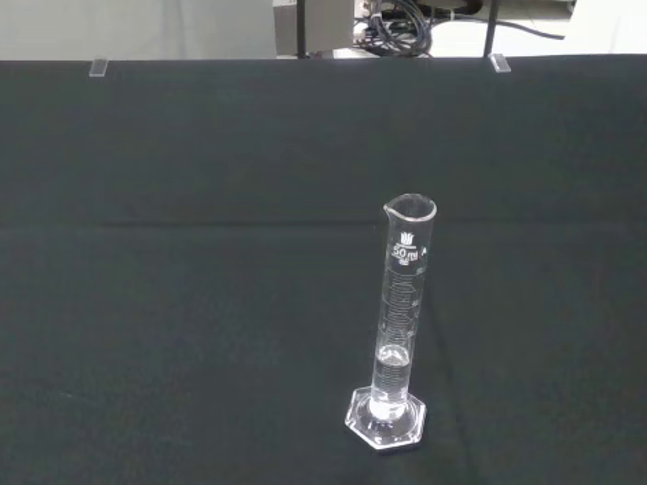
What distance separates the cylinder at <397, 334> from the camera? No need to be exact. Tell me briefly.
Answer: 56 cm or so.
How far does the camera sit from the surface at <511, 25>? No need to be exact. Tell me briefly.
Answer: Depth: 276 cm.
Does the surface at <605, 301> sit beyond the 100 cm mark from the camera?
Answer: No.
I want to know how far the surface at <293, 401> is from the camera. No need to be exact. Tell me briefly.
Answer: Depth: 64 cm.
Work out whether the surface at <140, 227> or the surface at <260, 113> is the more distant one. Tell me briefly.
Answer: The surface at <260, 113>.
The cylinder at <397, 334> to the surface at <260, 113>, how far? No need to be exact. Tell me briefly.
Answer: I'd say 48 cm.
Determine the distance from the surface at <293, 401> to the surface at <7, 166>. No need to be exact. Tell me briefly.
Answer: That's roughly 43 cm.
